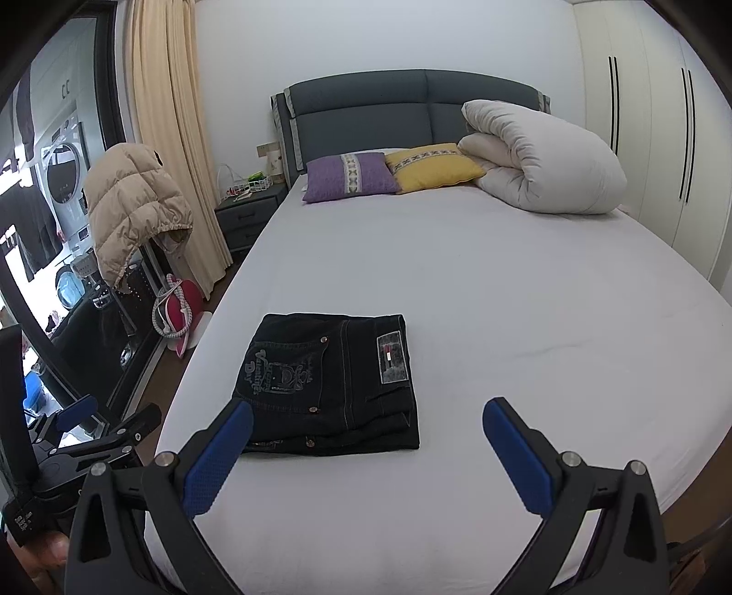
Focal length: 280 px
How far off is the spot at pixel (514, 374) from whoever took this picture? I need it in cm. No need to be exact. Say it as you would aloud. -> thirty-nine centimetres
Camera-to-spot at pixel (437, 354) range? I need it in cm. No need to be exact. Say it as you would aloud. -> forty-four centimetres
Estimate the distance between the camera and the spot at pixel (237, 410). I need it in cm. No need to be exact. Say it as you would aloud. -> nine centimetres
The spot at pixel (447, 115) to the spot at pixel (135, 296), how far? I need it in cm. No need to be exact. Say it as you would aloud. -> two hundred twenty-eight centimetres
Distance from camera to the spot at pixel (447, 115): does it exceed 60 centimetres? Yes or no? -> yes
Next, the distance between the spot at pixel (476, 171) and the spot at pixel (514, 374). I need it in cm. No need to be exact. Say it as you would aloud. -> one hundred twelve centimetres
